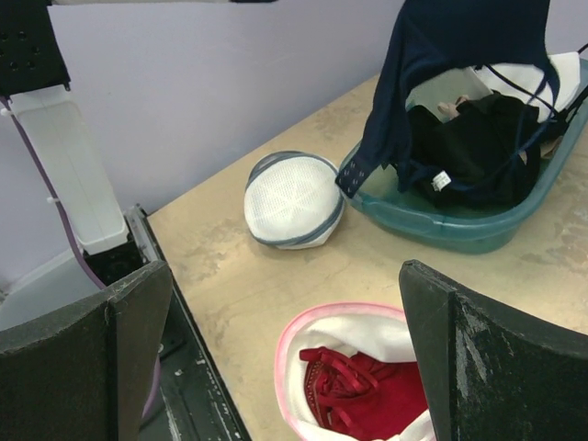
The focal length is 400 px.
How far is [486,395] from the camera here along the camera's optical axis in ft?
0.28

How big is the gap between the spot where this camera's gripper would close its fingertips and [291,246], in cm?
42.0

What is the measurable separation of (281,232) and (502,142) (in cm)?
30.5

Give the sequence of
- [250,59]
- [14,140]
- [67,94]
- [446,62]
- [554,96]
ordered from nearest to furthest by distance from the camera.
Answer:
[67,94] → [446,62] → [554,96] → [14,140] → [250,59]

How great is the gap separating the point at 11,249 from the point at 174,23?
0.51 m

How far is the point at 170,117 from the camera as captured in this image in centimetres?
76.0

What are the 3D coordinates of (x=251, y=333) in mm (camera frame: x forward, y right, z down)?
(509, -55, 144)

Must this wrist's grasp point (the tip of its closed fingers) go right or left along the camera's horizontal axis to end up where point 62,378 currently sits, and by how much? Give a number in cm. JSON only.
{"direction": "left", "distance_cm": 4.2}

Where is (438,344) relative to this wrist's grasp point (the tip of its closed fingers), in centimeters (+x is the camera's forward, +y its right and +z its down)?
(-3.7, 4.4, 1.7)

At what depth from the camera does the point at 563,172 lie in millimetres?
529

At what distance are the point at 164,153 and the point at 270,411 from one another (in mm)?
544

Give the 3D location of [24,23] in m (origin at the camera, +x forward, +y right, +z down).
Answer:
(0.329, -0.225, -0.164)

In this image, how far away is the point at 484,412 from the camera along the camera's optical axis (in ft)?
0.28

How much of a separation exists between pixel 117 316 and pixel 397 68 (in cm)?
39.9

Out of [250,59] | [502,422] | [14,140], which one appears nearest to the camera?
[502,422]

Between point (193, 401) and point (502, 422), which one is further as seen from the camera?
point (193, 401)

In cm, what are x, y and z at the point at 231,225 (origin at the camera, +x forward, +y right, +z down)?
(67.8, -10.7, 0.9)

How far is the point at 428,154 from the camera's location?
19.63 inches

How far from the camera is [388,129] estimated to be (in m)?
0.45

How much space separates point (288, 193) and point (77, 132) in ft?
1.01

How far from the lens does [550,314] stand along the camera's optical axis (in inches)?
15.97

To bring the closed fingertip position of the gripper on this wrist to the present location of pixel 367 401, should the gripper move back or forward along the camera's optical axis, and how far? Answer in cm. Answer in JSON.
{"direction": "forward", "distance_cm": 20.7}

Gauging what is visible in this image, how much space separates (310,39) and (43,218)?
24.81 inches

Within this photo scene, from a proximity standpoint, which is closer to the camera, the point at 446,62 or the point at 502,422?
the point at 502,422

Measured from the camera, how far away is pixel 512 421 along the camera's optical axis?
0.07 metres

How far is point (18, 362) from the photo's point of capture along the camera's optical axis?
64 millimetres

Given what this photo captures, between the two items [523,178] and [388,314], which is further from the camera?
[523,178]
